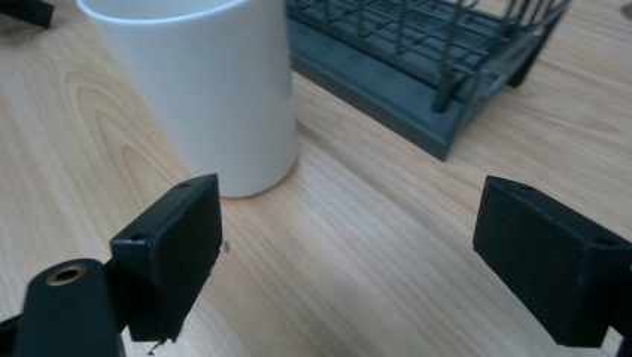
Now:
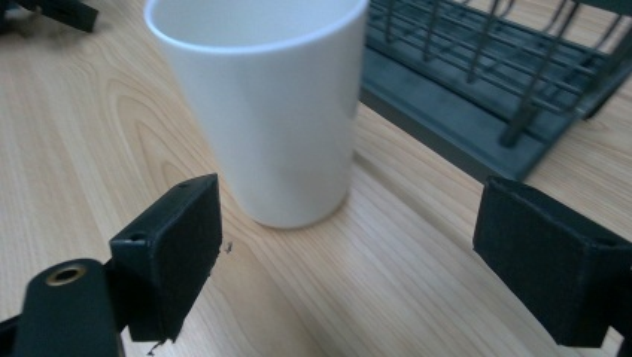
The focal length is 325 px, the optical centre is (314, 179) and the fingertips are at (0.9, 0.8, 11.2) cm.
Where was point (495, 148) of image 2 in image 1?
[429, 114]
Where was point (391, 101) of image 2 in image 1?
[334, 77]
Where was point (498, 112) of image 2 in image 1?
[431, 81]
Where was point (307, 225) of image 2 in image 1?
[258, 193]
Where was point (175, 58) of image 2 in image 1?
[108, 34]
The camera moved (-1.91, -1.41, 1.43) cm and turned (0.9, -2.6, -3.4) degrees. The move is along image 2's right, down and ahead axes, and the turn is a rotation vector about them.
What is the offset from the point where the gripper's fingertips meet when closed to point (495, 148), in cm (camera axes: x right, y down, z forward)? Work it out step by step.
In image 1: (429, 114)
Lens distortion: small
Without the rotation = (429, 114) rotated by (-0.9, 2.6, 3.4) degrees = (449, 126)
Disparity in x = 449 − 495 = -46 px
Pixels from centre = 449 − 314 = 135 px
Depth = (focal length × move right − pixels from centre × move ahead) / disparity = (325 × (-1.91) − 135 × 1.43) / (-46) = (-620.75 − 193.05) / (-46) = -813.8 / (-46) = 17.7 cm
Right of the camera = (x − centre x) × depth / focal length = (495 − 314) × 17.7 / 325 = 9.9 cm
Down from the camera = (y − centre y) × depth / focal length = (148 − 179) × 17.7 / 325 = -1.7 cm
From the fingertips = (right, down, depth) − fingertips = (9.9, -1.7, 17.7) − (0.9, 0.8, 11.2) = (9.0, -2.5, 6.5) cm
Between the fingers? no
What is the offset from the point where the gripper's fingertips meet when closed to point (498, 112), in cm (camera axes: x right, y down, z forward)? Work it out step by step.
In image 1: (431, 81)
Lens distortion: small
Without the rotation = (431, 81) rotated by (-0.9, 2.6, 3.4) degrees = (453, 92)
Disparity in x = 453 − 498 = -45 px
Pixels from centre = 453 − 314 = 139 px
Depth = (focal length × move right − pixels from centre × move ahead) / disparity = (325 × (-1.91) − 139 × 1.43) / (-45) = (-620.75 − 198.77) / (-45) = -819.52 / (-45) = 18.2 cm
Right of the camera = (x − centre x) × depth / focal length = (498 − 314) × 18.2 / 325 = 10.3 cm
Down from the camera = (y − centre y) × depth / focal length = (112 − 179) × 18.2 / 325 = -3.8 cm
From the fingertips = (right, down, depth) − fingertips = (10.3, -3.8, 18.2) − (0.9, 0.8, 11.2) = (9.4, -4.6, 7.0) cm
Between the fingers? no
